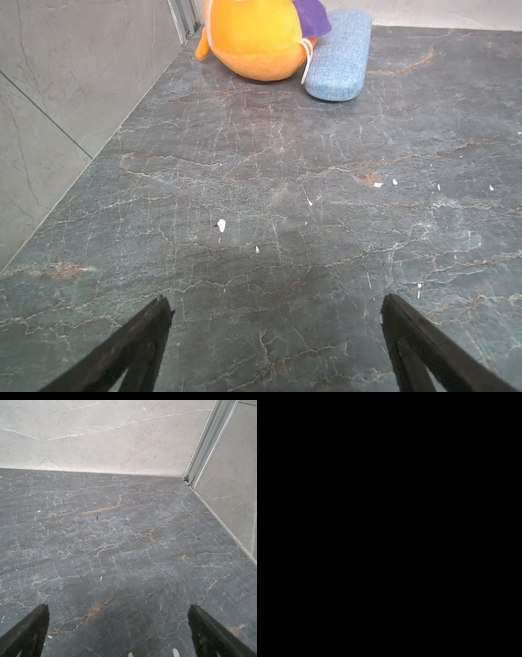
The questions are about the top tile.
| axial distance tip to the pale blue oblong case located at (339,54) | 19.3cm |
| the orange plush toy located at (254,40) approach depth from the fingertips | 17.0cm |
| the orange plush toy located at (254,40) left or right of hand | Left |
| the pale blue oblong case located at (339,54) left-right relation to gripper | Right |
